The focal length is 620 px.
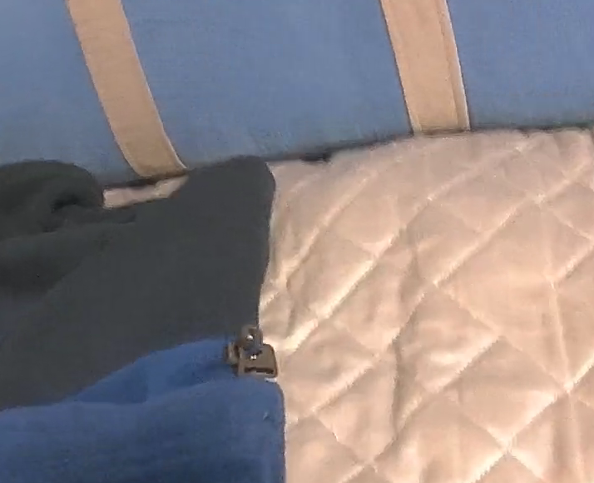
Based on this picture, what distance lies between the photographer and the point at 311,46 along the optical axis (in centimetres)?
42.4

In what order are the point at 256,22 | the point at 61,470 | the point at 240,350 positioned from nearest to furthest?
the point at 61,470 → the point at 240,350 → the point at 256,22

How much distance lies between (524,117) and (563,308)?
173mm

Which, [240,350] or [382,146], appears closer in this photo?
[240,350]

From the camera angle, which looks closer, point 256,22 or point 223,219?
point 223,219

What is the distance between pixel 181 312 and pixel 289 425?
83mm

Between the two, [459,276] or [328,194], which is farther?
[328,194]

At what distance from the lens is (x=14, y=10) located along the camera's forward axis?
0.448 meters

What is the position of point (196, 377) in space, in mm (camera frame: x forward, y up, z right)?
(294, -65, -48)

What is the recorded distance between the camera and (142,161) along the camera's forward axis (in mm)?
496

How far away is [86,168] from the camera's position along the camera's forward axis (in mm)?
507

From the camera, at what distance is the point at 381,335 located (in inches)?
12.99

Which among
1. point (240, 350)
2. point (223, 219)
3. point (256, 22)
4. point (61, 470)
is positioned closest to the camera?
point (61, 470)

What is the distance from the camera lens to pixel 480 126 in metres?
0.437

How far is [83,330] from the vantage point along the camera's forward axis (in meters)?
0.332

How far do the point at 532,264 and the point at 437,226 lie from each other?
0.202 feet

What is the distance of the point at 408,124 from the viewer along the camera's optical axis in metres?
0.445

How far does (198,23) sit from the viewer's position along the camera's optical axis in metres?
0.429

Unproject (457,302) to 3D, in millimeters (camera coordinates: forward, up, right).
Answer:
(325, -30, 85)

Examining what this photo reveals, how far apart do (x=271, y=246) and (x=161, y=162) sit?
5.66 inches

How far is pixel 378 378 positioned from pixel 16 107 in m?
0.379

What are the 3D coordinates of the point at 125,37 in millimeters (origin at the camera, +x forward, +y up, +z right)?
(442, 158, -122)

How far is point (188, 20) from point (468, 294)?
10.63 inches
